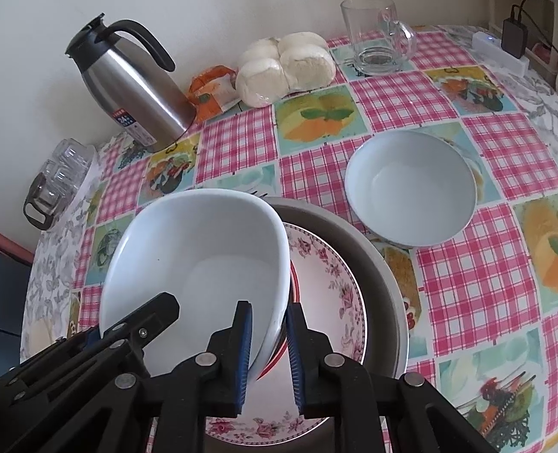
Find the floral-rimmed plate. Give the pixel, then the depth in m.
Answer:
(341, 294), 0.186 m

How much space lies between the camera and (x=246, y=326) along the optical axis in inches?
3.81

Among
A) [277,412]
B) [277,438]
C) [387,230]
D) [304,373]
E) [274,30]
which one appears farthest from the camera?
[274,30]

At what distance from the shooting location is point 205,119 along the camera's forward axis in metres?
0.40

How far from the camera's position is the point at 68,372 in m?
0.07

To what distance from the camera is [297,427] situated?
0.14 m

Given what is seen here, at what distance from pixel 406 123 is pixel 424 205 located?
132 millimetres

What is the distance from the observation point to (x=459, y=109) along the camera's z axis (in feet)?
0.85

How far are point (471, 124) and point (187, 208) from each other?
33.3cm

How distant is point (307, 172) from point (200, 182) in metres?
0.15

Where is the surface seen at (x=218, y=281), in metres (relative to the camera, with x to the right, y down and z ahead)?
(-0.040, 0.037, 0.170)

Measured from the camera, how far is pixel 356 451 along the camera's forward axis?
4.0 cm

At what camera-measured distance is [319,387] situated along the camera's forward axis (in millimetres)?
68

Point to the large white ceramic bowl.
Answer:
(195, 264)

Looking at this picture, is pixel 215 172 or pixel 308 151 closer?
pixel 308 151

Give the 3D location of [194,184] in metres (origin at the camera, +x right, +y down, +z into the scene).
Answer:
(-0.118, -0.060, 0.356)

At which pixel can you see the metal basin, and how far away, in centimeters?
(384, 281), 16.6 centimeters

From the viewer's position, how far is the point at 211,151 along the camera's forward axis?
0.37 metres

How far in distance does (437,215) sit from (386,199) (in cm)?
4.9

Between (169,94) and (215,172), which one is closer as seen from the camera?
(215,172)
